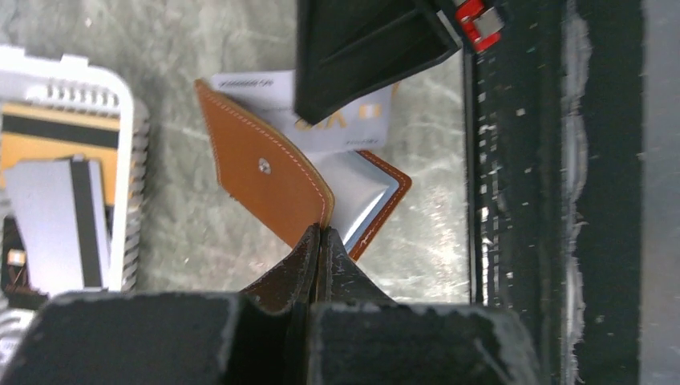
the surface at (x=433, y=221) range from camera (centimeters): 25.1
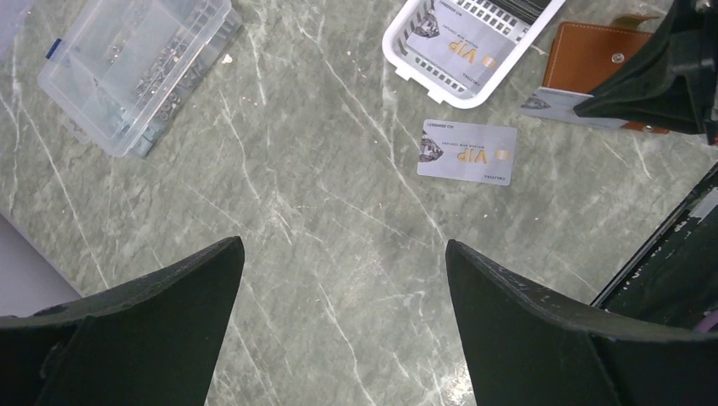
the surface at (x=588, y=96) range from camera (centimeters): 27.2
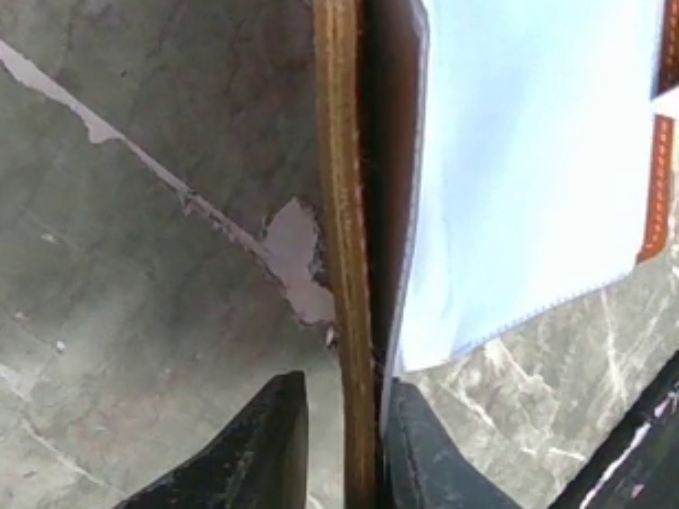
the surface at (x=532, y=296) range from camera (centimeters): 20.3
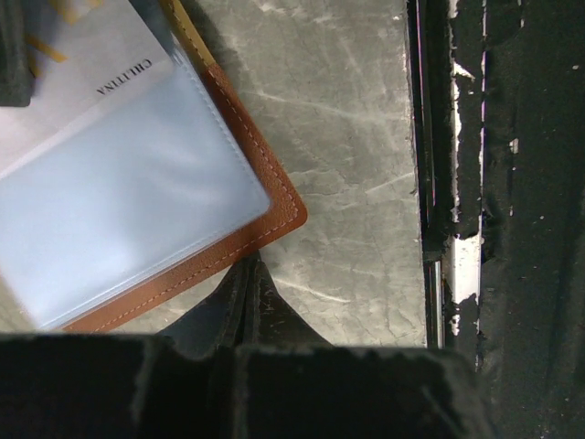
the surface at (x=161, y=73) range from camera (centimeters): 11.2
